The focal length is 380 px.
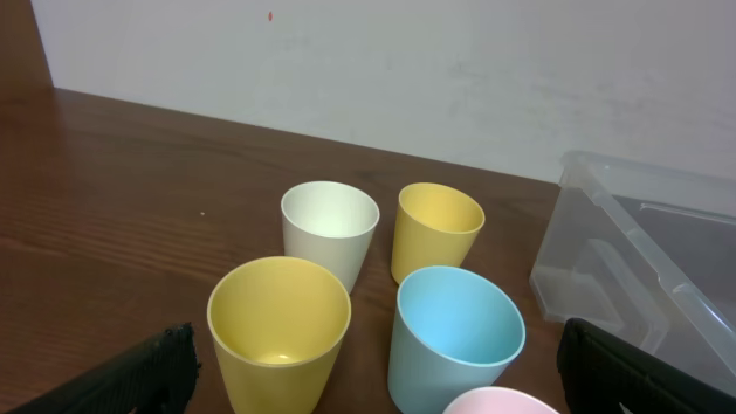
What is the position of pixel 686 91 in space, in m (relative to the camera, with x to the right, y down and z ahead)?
(0.429, -0.155, 0.504)

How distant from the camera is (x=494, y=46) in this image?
0.500 m

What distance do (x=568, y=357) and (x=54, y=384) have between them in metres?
0.292

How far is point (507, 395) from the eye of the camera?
202mm

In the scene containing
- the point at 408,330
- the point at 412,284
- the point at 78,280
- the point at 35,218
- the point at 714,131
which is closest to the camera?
the point at 408,330

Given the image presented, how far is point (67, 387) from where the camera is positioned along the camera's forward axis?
0.205 ft

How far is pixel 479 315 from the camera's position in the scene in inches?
10.22

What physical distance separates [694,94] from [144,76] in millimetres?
788

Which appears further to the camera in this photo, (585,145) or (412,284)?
(585,145)

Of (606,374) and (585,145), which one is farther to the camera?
(585,145)

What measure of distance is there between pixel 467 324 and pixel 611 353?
0.679 feet

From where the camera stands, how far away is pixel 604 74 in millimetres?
504

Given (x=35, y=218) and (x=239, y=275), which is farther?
(x=35, y=218)

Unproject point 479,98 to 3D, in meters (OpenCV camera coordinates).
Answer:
(0.158, -0.154, 0.539)

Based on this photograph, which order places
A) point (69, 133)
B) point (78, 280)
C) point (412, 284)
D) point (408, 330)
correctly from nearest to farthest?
1. point (408, 330)
2. point (412, 284)
3. point (78, 280)
4. point (69, 133)

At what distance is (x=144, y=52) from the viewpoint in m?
0.559

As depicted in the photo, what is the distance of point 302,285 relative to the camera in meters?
0.243

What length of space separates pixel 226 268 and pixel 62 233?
0.503 ft

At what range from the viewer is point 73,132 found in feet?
1.627

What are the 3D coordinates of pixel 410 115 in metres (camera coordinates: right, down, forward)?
(0.062, -0.136, 0.563)

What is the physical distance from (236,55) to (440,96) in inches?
11.77

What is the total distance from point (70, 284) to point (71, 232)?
0.073 meters

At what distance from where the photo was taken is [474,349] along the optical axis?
264 mm
